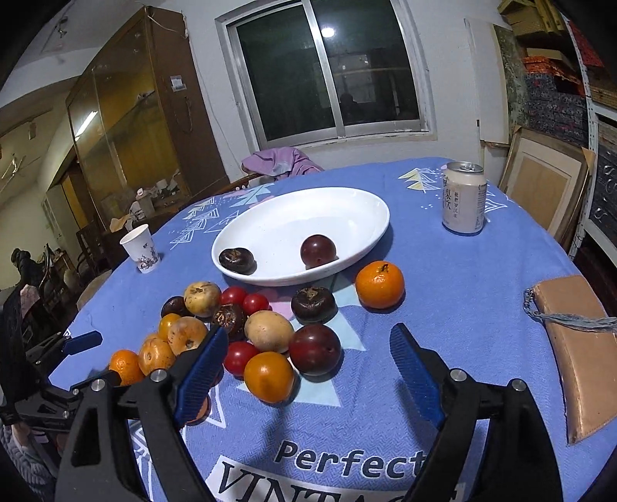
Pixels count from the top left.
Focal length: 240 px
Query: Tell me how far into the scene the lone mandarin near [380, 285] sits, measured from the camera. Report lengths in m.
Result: approximately 0.198 metres
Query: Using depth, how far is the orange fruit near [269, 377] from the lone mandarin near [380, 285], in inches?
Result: approximately 4.6 inches
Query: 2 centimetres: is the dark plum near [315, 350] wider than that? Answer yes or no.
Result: yes
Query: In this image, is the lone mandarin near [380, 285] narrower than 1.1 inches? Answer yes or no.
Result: no
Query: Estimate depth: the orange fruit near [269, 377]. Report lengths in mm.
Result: approximately 149 millimetres
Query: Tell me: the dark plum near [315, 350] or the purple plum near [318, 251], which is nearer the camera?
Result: the dark plum
